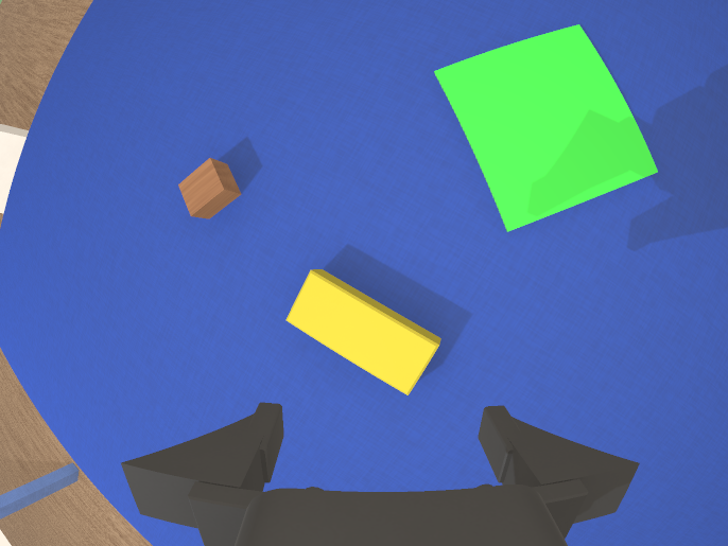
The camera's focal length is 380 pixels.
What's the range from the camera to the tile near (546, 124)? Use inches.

about 7.1in

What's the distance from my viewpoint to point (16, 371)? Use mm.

about 329mm

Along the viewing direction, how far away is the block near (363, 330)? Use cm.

about 19.3cm

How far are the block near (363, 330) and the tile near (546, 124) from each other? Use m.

about 0.150m

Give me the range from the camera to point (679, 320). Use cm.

about 16.6cm

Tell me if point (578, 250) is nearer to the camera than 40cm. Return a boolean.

true

